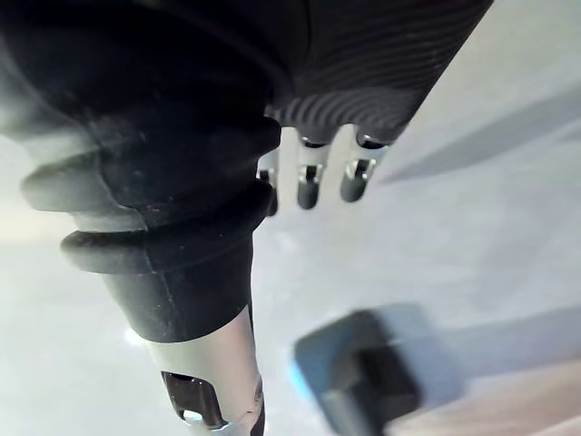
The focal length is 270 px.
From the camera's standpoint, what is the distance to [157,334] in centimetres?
6.7

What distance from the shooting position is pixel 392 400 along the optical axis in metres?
0.154

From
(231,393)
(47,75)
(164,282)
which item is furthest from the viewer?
(231,393)

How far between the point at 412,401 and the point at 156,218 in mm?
168

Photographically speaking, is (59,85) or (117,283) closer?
(59,85)

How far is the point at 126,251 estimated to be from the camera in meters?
0.053

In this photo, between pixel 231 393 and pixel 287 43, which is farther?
pixel 231 393

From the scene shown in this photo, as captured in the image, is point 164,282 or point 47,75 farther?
point 164,282

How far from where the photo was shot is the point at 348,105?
78mm

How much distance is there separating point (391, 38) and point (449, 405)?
0.175 meters

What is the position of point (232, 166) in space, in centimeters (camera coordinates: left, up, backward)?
(1.0, 1.2, -5.3)

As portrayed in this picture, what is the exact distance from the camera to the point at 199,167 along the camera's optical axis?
49 mm

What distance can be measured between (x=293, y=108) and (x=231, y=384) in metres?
0.080

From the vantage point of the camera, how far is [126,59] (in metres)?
0.038

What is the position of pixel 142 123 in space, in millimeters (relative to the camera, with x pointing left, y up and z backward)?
(22, 16, -42)

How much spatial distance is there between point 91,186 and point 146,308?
0.097 feet

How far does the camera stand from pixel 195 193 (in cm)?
5.2

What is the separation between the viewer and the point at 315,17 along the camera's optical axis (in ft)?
0.158

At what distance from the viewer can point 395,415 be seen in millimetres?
153

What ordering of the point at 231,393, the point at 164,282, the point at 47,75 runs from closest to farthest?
the point at 47,75
the point at 164,282
the point at 231,393

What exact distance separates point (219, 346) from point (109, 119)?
0.187 ft

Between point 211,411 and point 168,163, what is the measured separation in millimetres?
73

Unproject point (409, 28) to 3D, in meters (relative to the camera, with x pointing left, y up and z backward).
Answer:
(-0.025, 0.039, -0.054)
